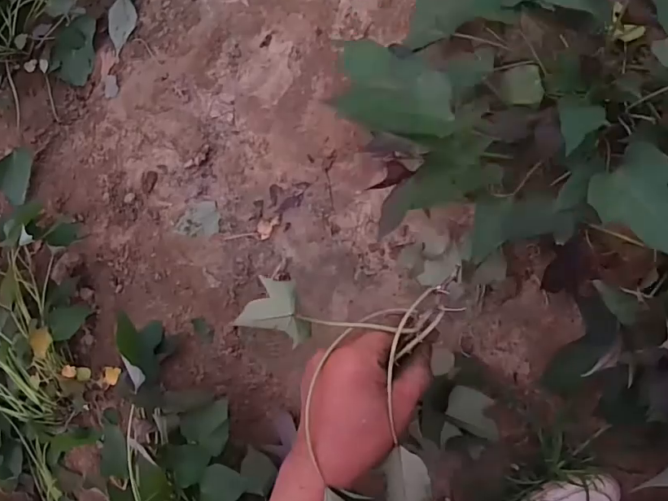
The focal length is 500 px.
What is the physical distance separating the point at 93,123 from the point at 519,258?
541 mm

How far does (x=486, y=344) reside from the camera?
0.489 metres

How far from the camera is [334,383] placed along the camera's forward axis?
0.303 meters

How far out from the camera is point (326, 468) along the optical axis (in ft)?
0.956

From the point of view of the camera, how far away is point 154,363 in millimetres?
484

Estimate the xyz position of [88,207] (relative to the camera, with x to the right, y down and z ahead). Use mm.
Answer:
(-309, -63, 568)

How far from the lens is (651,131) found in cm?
35.7

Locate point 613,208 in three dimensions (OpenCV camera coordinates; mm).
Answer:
(186, -34, 301)

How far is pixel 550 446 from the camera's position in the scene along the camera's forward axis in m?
0.455

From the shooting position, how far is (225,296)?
1.761 feet

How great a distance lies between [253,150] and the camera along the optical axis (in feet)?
1.810

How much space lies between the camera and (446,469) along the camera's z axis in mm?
485

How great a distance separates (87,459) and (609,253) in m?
0.637

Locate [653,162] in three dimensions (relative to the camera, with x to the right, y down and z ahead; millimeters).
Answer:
(212, -69, 290)
